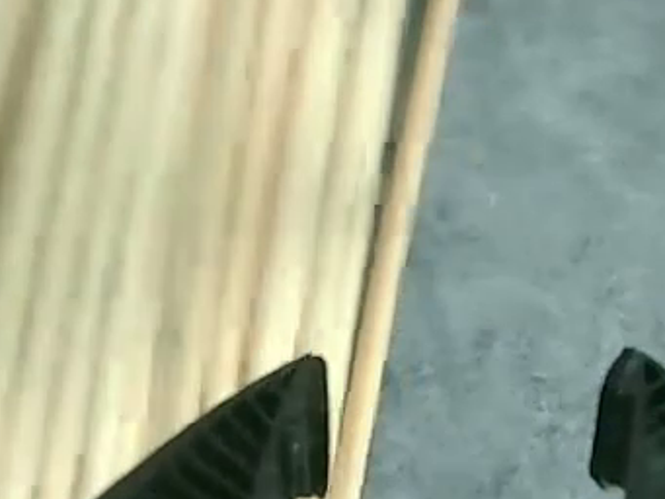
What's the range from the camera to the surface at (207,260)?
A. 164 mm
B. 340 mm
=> A. 164 mm
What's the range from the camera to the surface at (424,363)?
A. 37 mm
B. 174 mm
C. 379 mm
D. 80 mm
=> B. 174 mm
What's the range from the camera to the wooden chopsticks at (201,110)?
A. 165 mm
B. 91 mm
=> A. 165 mm
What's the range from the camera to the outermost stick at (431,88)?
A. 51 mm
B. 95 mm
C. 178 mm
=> C. 178 mm
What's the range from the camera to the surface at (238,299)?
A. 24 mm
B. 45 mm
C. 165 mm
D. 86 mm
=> C. 165 mm
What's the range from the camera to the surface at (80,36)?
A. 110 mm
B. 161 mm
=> B. 161 mm
